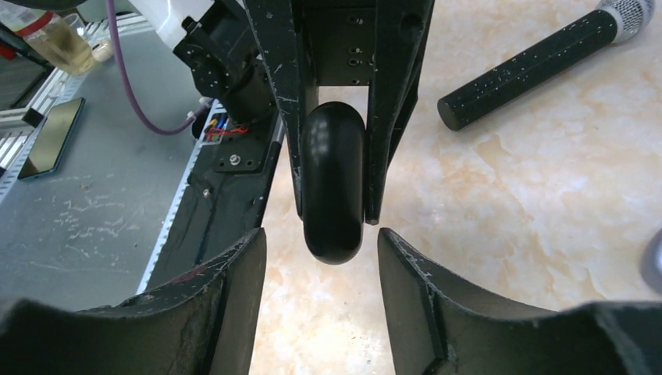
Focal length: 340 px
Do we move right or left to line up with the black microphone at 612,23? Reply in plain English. My answer: right.
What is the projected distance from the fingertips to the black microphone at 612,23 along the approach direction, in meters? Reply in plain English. Around 0.261 m forward.
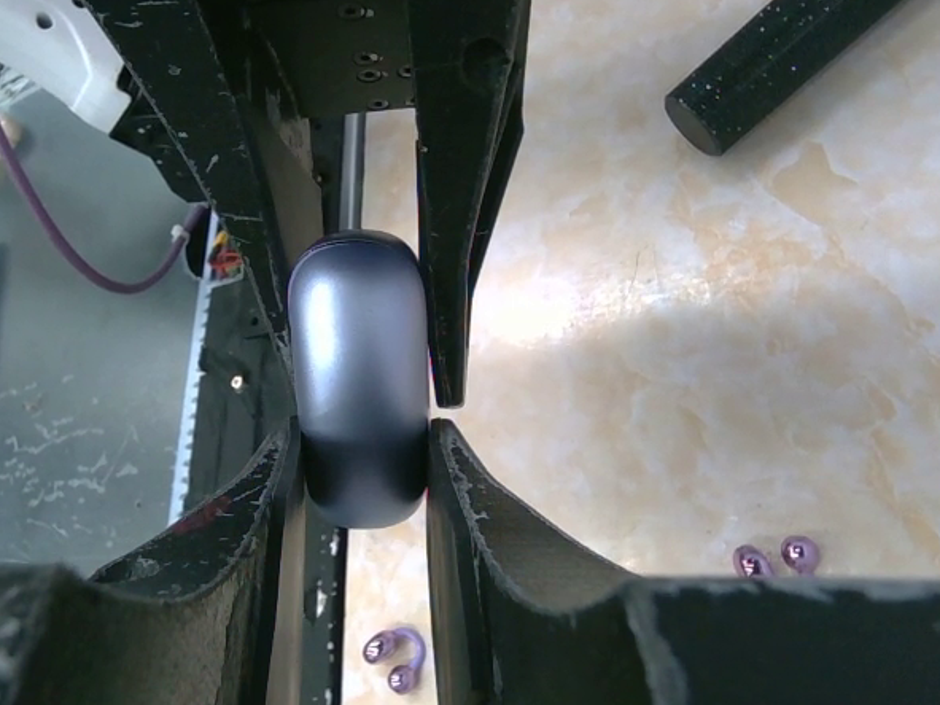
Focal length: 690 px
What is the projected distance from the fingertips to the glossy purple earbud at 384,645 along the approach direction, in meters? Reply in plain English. Around 0.020 m forward.
